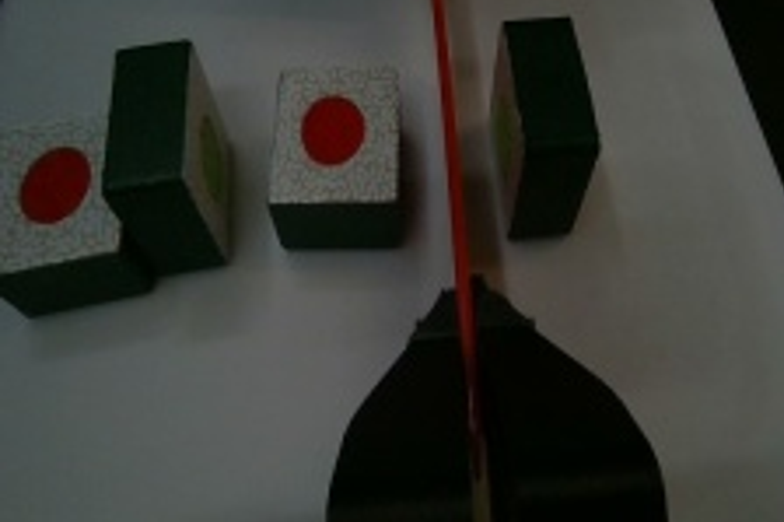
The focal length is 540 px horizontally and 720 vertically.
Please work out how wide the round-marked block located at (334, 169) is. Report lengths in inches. I'd say 1.3 in.
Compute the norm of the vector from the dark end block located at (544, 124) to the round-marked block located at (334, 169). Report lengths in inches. Roughly 2.2 in in a straight line.
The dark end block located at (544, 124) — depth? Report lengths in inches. Looks like 5.4 in.
